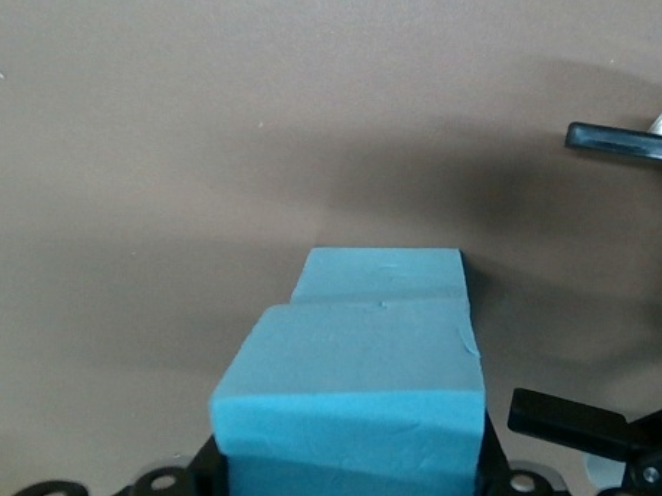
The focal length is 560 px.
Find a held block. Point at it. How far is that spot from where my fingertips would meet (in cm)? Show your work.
Where the fingertips would meet: at (360, 429), depth ≈ 16.4 cm
Held block: at (348, 444), depth ≈ 13.3 cm
Forward = object depth - fingertip depth = 13.3 - 16.4 = -3.1 cm
Right of the fingertips ≈ -0.1 cm
Down from the fingertips ≈ -0.8 cm
Total distance = √(forward² + right² + down²) = √((-3.1)² + (-0.1)² + (-0.8)²) = 3.2 cm
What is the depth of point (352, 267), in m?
0.221
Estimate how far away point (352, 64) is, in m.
0.215
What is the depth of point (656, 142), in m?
0.164
